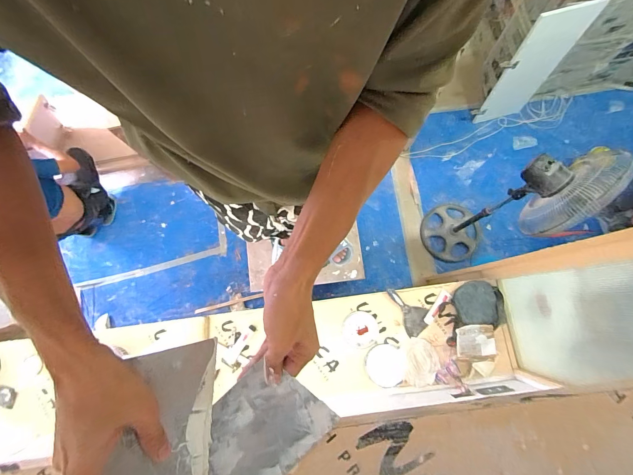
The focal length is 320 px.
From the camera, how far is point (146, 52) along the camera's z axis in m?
0.218

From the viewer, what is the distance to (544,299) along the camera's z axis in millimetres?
1425

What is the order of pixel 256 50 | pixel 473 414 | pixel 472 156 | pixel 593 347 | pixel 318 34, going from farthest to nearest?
1. pixel 472 156
2. pixel 593 347
3. pixel 473 414
4. pixel 256 50
5. pixel 318 34

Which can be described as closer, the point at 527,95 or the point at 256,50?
the point at 256,50

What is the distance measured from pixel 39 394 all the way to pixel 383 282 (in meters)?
1.952

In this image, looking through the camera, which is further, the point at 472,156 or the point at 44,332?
the point at 472,156

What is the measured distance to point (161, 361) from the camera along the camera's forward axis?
0.307 meters

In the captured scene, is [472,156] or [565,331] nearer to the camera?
[565,331]

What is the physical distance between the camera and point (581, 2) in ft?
5.465

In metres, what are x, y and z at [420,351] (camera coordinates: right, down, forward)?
(0.444, 0.488, 1.355)

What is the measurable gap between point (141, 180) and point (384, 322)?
2.183 metres

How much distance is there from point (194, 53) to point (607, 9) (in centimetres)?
272.4

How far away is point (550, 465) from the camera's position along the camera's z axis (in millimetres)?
313

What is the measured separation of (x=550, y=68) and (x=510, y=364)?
6.418 feet

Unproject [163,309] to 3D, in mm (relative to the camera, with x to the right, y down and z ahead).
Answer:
(-1059, 501, 2183)

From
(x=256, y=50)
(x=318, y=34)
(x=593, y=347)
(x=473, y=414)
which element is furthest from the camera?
(x=593, y=347)

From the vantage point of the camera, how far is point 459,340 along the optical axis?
4.312 ft

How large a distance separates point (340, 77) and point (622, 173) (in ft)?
4.353

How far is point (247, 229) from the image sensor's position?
0.787m

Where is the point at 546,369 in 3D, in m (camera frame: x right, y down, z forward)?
(0.924, 0.530, 1.276)

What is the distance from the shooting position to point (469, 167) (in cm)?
255.2

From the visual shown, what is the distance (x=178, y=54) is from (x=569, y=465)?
1.661ft

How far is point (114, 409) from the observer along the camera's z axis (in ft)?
0.838
